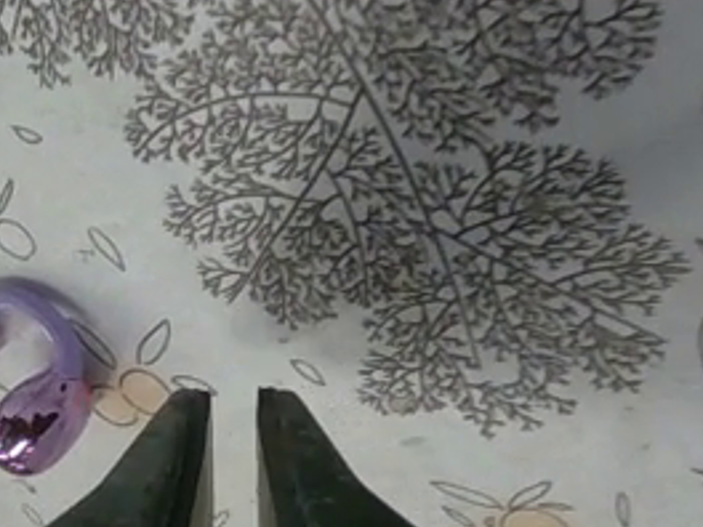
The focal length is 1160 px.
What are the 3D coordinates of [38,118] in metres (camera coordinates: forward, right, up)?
(0.147, -0.041, 0.019)

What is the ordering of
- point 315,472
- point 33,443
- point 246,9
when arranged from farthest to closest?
point 33,443
point 246,9
point 315,472

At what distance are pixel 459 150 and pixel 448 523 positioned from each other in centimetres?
6.6

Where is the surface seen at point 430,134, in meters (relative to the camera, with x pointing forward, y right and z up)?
(0.133, 0.009, 0.015)

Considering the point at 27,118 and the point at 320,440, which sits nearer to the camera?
the point at 320,440

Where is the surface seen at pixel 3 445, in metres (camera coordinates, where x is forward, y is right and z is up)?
(0.172, -0.053, -0.028)

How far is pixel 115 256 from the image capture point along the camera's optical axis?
6.26 inches

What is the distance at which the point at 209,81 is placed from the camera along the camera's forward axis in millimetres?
137

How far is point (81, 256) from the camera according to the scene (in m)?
0.161

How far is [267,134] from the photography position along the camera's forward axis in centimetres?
13.9

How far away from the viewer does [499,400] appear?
6.15 inches

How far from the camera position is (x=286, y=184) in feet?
0.470

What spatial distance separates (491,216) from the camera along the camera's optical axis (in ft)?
0.453

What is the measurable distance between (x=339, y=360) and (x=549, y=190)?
41 mm

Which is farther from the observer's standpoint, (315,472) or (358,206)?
(358,206)

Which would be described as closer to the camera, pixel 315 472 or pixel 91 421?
pixel 315 472

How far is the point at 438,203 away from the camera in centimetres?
13.9

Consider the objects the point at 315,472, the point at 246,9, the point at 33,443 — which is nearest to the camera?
the point at 315,472

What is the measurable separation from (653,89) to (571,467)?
5.9 cm

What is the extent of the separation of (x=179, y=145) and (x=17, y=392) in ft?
0.182

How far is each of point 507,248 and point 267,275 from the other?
3.3cm

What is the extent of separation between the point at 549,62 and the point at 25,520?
13.5 centimetres

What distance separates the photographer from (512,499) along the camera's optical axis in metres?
0.167
